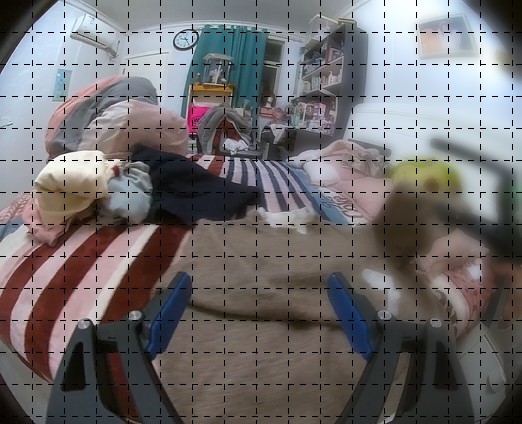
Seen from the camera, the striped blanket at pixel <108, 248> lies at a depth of twelve inches.
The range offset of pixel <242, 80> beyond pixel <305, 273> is eighty-three inches.
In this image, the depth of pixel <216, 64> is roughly eighty-four inches.
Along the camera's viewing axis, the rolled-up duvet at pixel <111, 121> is seventeen inches out.
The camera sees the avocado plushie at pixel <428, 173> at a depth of twenty-three inches.
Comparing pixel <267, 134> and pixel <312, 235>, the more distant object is pixel <267, 134>.
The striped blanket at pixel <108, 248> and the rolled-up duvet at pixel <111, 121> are seventeen inches apart.
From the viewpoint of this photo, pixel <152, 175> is nineteen inches away.
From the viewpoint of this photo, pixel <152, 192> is nineteen inches away.
